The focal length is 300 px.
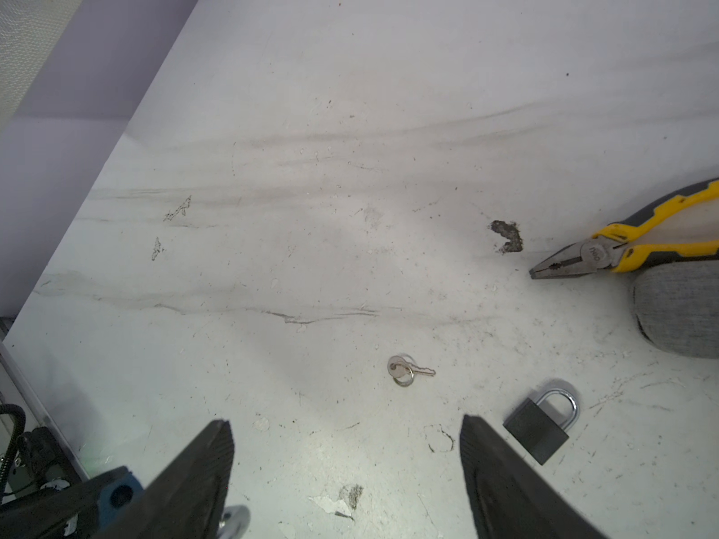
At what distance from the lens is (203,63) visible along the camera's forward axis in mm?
405

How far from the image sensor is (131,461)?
32.2 cm

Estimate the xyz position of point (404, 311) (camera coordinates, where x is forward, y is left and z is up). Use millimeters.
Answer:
(278, -40, -35)

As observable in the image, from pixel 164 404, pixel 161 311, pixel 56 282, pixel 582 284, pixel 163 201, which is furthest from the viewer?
pixel 56 282

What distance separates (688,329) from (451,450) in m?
0.172

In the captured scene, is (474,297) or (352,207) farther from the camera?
(352,207)

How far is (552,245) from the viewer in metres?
0.257

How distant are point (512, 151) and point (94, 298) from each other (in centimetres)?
51.5

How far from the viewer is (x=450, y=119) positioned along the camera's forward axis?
0.981ft

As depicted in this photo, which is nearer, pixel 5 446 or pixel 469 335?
pixel 469 335

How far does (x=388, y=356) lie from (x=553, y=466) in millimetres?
138

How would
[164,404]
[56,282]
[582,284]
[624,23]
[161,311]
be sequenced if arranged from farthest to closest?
1. [56,282]
2. [161,311]
3. [164,404]
4. [624,23]
5. [582,284]

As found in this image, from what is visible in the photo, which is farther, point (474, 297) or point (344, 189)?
point (344, 189)

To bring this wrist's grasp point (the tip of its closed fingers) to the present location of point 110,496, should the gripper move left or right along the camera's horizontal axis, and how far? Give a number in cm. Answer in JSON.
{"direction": "left", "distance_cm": 8.1}

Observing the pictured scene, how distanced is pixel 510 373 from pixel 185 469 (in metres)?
0.242

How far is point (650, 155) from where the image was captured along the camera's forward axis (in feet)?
0.823

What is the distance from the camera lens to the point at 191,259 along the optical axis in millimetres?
350

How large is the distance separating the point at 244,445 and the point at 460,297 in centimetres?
24.4

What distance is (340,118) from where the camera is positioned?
331 millimetres

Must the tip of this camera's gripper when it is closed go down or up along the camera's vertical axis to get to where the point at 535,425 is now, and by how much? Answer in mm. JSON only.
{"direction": "down", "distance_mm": 58}

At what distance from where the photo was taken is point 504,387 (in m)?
0.248

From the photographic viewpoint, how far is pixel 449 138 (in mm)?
296

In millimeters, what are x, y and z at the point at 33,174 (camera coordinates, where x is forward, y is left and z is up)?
(395, 457, 125)

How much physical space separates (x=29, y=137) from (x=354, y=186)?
450 millimetres

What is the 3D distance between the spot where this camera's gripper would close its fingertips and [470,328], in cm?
19.4

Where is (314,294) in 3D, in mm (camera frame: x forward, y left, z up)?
(303, 46, -23)

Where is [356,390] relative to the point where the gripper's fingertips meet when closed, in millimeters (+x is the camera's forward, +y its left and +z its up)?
(181, -3, -54)
